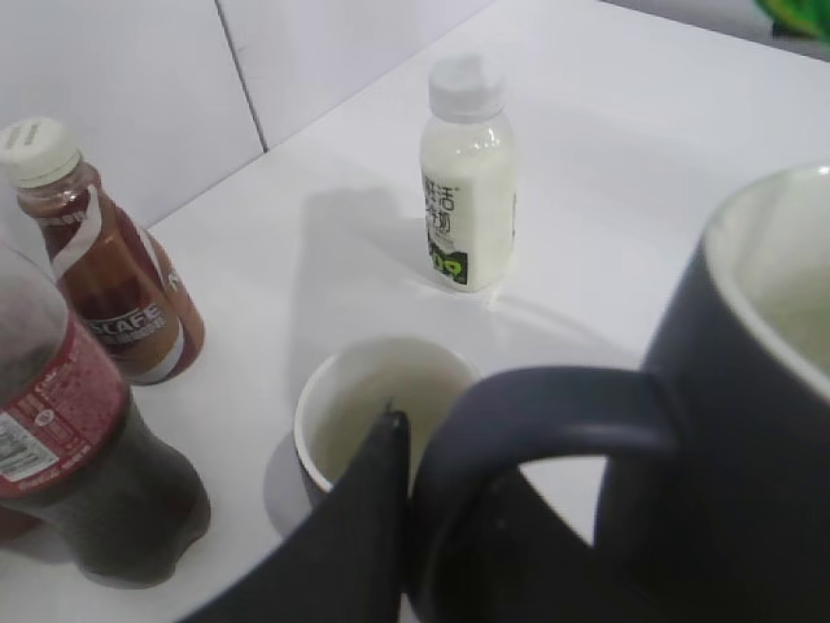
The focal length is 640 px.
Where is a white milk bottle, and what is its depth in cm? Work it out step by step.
Position in the image: (467, 195)
Endpoints: (422, 176), (515, 170)
Size in pixels = √((515 - 422)² + (176 - 170)²) = 93 px
Physical size ≈ 5.2 cm
Distance = focal length · physical size / size in pixels = 640 · 5.2 / 93 = 35.8 cm
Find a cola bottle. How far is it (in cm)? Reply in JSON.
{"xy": [78, 469], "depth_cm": 22.6}
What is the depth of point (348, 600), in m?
0.064
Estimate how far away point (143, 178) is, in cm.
46.1
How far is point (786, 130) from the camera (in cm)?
49.4
